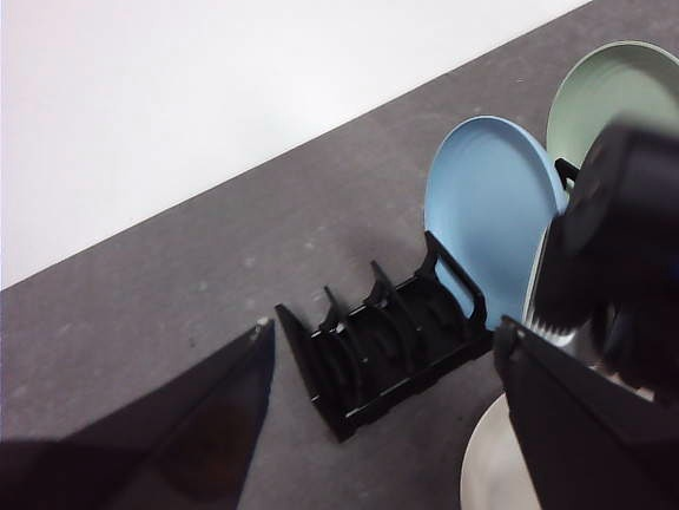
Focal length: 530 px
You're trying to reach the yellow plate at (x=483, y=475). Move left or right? Right, judging by the image.
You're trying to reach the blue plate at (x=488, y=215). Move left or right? Right, judging by the image.
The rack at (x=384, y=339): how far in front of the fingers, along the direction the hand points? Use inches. About 14.1 in along the axis.
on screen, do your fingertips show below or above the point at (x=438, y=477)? In the image, the fingertips are above the point at (x=438, y=477).
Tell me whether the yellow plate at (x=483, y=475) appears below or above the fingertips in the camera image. The yellow plate at (x=483, y=475) appears below the fingertips in the camera image.
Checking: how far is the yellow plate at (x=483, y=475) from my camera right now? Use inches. Estimated at 17.3 in.
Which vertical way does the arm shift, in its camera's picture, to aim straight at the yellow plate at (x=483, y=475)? Down in the wrist-cam view.
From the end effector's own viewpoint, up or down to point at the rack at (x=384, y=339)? Move the hand down.
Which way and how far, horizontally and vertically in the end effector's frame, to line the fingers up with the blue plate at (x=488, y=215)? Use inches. It's 4.0 in to the right and 4.1 in down.
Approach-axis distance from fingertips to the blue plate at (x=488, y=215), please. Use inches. 15.4 in or so.
